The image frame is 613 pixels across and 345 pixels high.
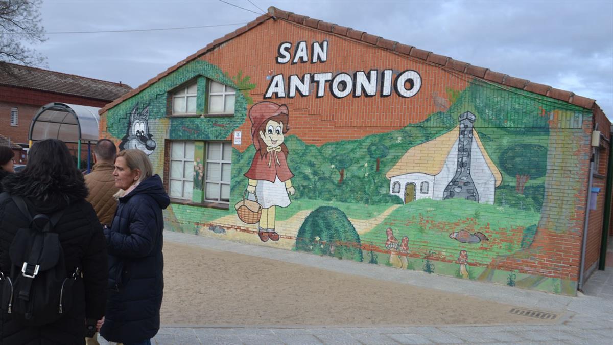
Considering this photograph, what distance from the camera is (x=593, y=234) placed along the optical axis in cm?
966

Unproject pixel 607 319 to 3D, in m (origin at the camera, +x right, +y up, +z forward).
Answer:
(4.26, -2.08, 6.90)

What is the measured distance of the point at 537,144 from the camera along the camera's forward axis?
8.22 meters

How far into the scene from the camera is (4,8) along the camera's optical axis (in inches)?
909

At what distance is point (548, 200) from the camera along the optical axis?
8117 mm

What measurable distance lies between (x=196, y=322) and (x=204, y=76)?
786 centimetres

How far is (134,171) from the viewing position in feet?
12.0

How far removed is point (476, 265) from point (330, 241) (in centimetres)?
299

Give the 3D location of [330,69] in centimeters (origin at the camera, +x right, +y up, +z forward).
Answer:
(51, 218, 1034)

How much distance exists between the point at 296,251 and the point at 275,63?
4269 mm

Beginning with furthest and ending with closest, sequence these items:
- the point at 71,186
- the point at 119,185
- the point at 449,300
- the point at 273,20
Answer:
the point at 273,20, the point at 449,300, the point at 119,185, the point at 71,186

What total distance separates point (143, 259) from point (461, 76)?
23.2 feet

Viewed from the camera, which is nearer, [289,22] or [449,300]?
[449,300]

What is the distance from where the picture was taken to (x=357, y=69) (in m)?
10.0

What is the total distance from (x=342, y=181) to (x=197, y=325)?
203 inches

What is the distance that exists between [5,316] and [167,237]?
9337mm

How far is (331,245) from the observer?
10.3m

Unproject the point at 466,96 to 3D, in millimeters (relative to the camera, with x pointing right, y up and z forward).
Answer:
(2885, 1362, 8797)

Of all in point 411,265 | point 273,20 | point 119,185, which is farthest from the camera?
point 273,20

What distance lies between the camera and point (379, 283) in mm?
8328

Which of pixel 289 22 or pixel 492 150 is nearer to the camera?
pixel 492 150

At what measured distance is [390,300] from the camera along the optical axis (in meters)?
7.33
